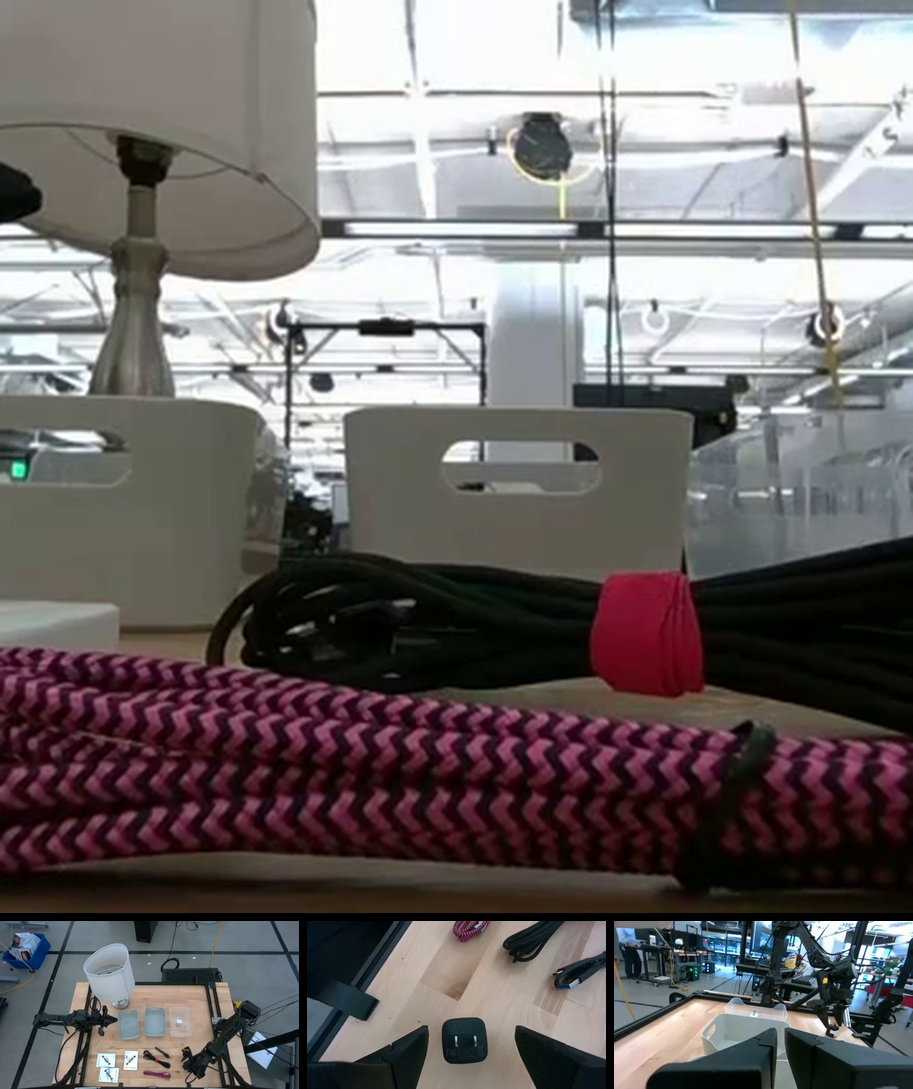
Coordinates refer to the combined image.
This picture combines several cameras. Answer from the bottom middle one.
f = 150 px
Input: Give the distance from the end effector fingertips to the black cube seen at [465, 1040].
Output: 0.013 metres.
